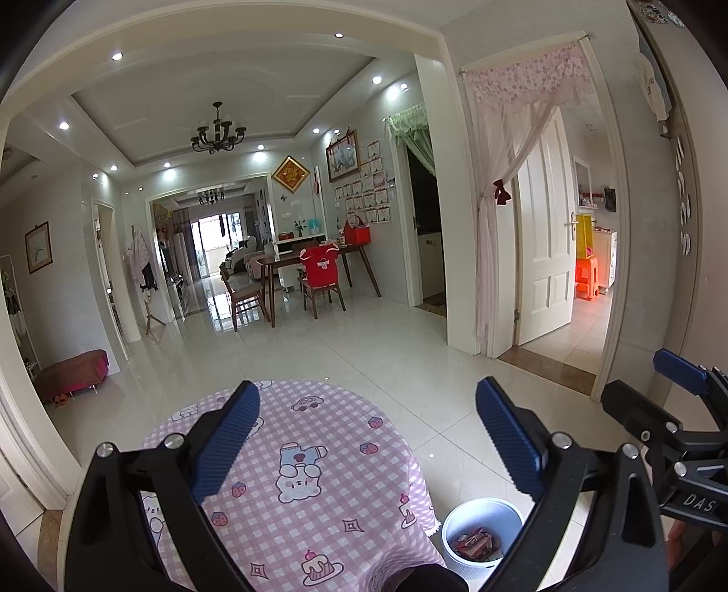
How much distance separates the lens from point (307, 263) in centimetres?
298.8

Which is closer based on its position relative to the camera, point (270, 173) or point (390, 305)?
point (390, 305)

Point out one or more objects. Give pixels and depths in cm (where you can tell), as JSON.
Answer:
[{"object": "white round trash bin", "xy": [482, 533]}, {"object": "low red bench", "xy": [73, 371]}, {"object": "pink curtain", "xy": [489, 167], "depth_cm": 145.4}, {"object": "pink checked cloth", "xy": [300, 473], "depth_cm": 38.3}]

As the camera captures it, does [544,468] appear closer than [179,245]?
Yes

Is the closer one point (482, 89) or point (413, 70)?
point (482, 89)

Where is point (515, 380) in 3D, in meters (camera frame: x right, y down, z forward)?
(0.972, 0.505, 1.604)

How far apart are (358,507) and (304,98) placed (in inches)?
147.29

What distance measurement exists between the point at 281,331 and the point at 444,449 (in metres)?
2.201

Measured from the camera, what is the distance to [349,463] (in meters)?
0.401

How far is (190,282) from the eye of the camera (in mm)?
4814

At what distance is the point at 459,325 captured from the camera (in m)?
2.049

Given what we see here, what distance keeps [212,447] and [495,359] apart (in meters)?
2.097

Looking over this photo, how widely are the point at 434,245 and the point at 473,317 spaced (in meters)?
1.557

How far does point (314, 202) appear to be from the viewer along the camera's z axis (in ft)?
15.418

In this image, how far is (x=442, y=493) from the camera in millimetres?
953

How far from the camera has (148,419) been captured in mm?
1502

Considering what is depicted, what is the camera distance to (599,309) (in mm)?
2300

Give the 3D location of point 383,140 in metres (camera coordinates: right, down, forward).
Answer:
(0.190, -1.827, 2.768)
